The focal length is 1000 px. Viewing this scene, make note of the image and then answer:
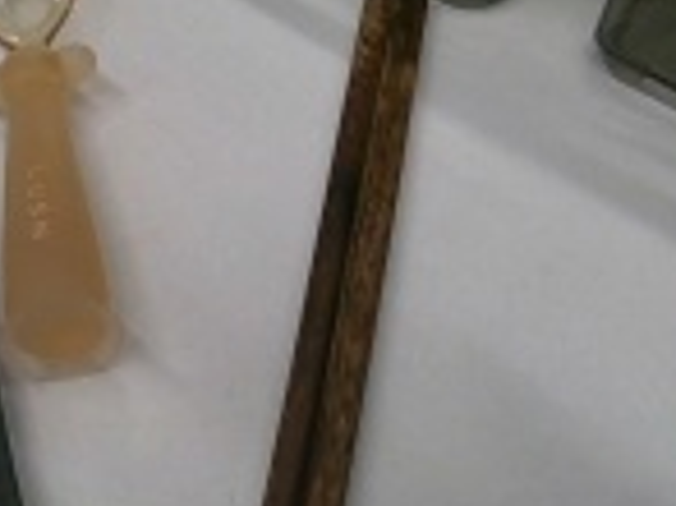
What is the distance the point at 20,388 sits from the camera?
0.536ft

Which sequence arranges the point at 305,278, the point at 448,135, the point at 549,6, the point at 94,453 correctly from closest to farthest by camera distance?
the point at 94,453
the point at 305,278
the point at 448,135
the point at 549,6

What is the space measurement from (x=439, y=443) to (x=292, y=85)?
0.090m

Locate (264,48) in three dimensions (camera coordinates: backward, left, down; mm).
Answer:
(-228, 17, -46)

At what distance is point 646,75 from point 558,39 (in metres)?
0.021

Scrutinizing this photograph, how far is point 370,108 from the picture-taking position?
213 mm

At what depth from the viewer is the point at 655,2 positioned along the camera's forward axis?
21.1 centimetres

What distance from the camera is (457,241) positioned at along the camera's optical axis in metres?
0.192

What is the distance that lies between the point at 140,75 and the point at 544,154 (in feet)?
0.280

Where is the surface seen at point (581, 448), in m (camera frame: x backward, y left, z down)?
(-0.165, -0.036, 0.030)

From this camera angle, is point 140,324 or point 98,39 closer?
point 140,324

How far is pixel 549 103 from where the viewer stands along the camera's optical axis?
219 mm

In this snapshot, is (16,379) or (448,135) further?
(448,135)

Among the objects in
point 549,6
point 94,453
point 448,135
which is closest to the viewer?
point 94,453

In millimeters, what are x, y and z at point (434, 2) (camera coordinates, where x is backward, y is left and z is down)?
(-241, -21, -57)

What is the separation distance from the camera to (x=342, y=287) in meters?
0.181

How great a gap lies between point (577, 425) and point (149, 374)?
68 millimetres

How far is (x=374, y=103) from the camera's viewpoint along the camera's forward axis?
0.703 feet

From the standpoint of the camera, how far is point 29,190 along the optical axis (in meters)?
0.174

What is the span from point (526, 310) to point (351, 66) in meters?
0.070

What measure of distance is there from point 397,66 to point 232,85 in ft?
0.115

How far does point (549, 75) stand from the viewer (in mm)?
225

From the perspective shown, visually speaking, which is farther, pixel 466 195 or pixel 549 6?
pixel 549 6
